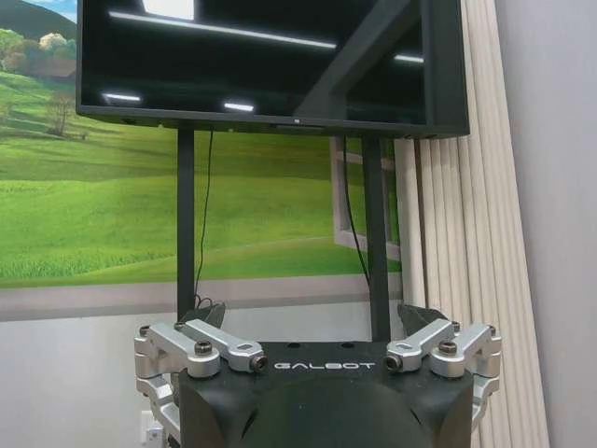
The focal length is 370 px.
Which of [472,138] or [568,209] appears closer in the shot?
[568,209]

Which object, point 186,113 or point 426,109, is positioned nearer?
point 186,113

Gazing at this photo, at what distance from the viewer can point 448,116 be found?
0.955m

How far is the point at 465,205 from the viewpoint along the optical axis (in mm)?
1044

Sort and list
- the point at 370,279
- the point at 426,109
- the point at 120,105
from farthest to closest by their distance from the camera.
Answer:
the point at 370,279 → the point at 426,109 → the point at 120,105

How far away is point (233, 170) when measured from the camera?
42.10 inches

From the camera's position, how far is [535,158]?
3.446ft

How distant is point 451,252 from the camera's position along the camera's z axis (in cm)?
102.1

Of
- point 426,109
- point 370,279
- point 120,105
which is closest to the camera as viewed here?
point 120,105

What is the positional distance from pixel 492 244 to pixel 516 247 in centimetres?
7.7

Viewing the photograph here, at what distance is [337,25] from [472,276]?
766mm

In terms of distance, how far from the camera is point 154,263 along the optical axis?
1.006 meters

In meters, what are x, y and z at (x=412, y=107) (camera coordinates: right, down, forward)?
(0.306, -0.306, 0.935)

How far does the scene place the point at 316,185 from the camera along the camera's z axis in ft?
3.647

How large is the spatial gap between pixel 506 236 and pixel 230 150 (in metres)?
0.842

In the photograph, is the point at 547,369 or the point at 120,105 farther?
the point at 547,369

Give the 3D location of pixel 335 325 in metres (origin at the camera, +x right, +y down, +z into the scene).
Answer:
(0.123, 0.293, 1.081)

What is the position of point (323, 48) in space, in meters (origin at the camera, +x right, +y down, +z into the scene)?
(0.072, -0.441, 0.896)

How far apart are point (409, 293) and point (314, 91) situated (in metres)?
0.611

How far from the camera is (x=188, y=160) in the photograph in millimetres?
909

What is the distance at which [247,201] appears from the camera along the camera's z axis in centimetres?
106.9

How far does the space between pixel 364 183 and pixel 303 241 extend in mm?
244

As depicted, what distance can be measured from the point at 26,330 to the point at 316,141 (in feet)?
3.108
